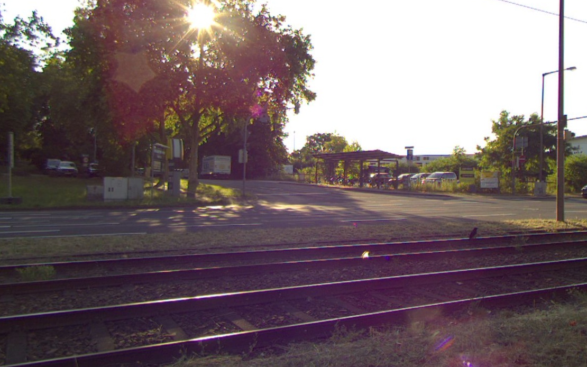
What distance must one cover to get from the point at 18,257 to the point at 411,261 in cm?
661

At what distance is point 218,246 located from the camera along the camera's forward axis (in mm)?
10434

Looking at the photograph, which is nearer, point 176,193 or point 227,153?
point 176,193

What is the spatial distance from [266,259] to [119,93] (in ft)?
73.0

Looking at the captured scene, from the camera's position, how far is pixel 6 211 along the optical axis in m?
20.0

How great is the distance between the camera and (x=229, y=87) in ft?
118

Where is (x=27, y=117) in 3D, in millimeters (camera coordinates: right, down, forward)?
(-35610, -8536, 71706)

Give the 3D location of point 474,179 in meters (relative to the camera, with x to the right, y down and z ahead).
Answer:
(15.39, -0.33, 43.65)

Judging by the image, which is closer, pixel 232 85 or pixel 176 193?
pixel 176 193

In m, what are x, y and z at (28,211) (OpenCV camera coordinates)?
(-9.98, 1.01, 20.20)

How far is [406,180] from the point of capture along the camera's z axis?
44707mm

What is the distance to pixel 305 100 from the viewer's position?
48716 millimetres

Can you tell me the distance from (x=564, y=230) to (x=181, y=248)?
1060cm

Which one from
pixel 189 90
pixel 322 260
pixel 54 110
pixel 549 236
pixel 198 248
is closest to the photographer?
pixel 322 260

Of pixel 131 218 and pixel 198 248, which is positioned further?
pixel 131 218

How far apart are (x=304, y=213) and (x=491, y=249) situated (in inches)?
381

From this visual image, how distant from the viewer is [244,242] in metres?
10.8

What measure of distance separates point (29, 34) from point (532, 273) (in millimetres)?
28441

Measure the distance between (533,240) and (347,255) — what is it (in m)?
5.00

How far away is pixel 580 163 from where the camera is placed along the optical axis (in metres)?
48.9

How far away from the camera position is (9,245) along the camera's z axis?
30.7 feet

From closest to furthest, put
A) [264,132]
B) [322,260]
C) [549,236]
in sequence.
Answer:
1. [322,260]
2. [549,236]
3. [264,132]

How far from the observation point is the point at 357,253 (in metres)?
10.3
